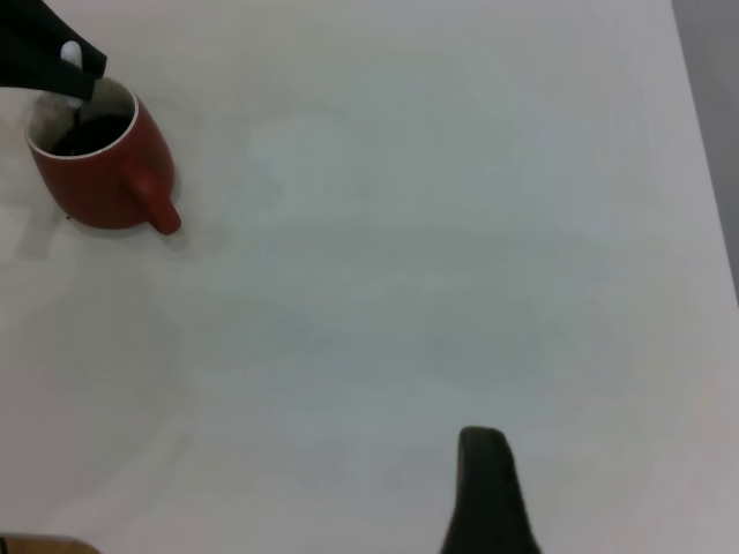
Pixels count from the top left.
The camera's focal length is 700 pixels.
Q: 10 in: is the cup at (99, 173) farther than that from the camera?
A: Yes
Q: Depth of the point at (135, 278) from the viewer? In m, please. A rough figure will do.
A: It's roughly 0.53 m from the lens.
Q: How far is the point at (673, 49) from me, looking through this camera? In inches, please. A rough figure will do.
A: It's roughly 26 in from the lens.
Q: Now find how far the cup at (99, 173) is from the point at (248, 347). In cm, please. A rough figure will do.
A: Around 16 cm.
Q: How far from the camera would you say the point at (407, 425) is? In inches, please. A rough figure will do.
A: Close to 19 in.
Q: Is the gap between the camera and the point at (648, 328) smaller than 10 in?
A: No
